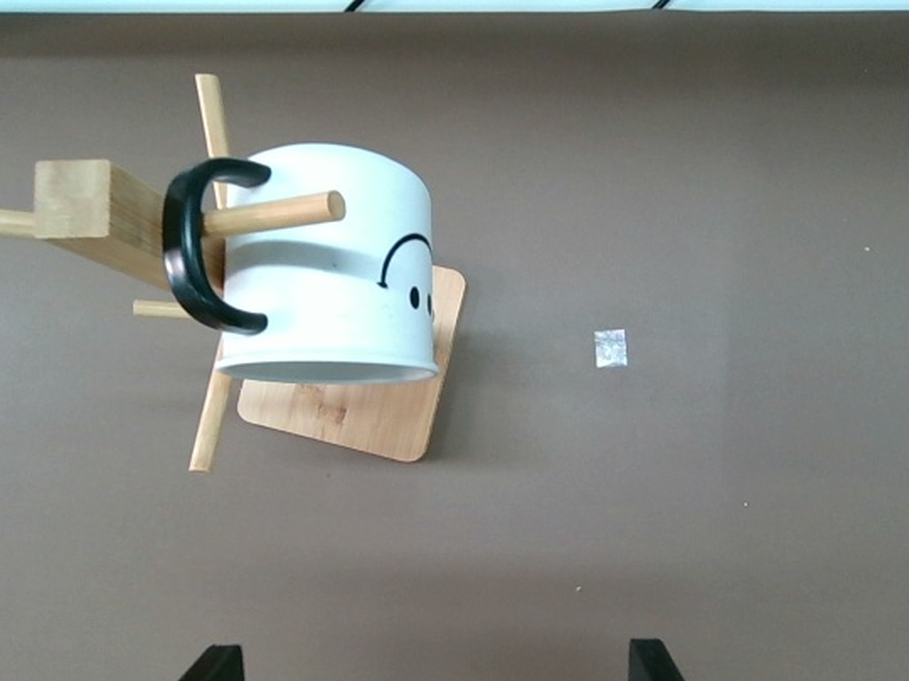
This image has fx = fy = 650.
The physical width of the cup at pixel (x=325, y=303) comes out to 10 cm.
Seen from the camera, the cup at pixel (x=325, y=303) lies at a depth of 25 cm.
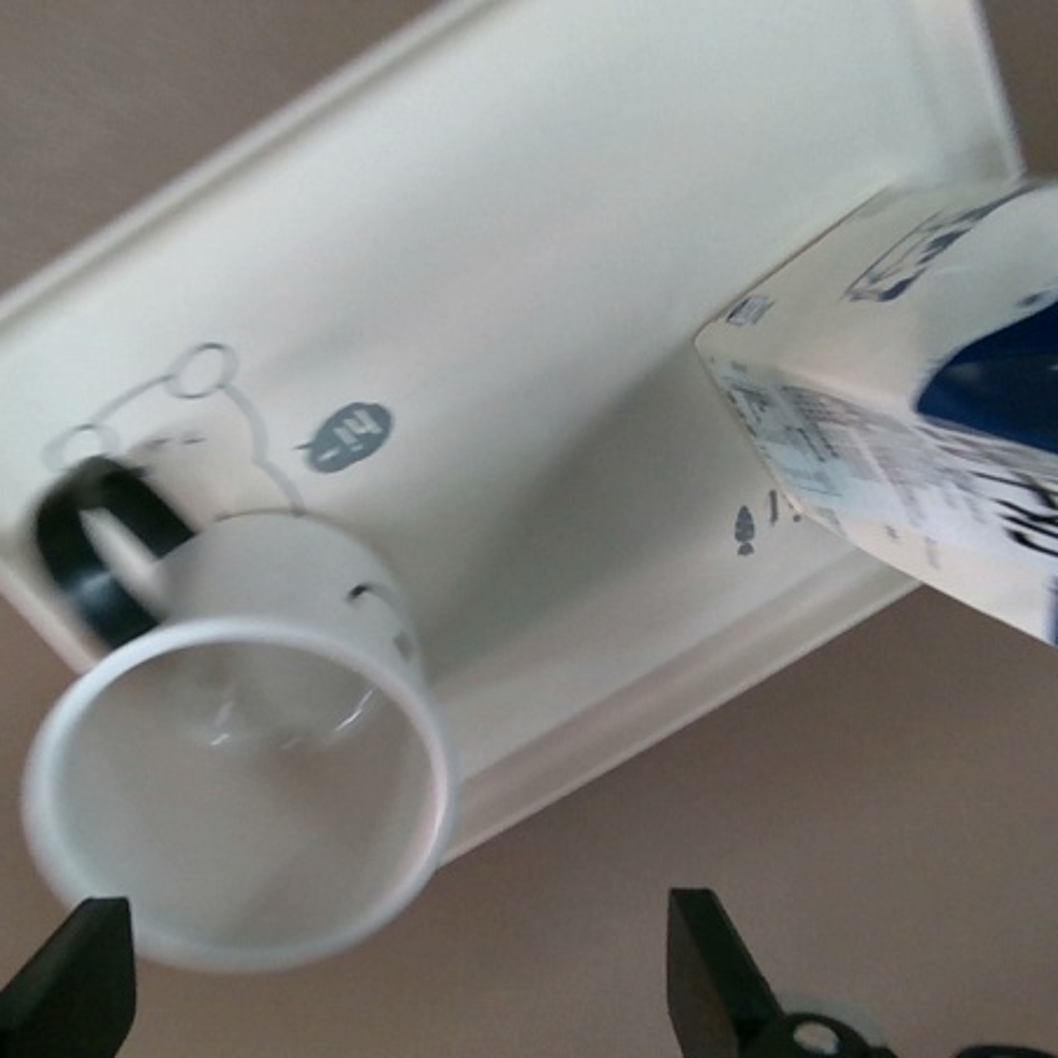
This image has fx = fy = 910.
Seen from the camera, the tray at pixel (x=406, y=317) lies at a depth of 26 cm.
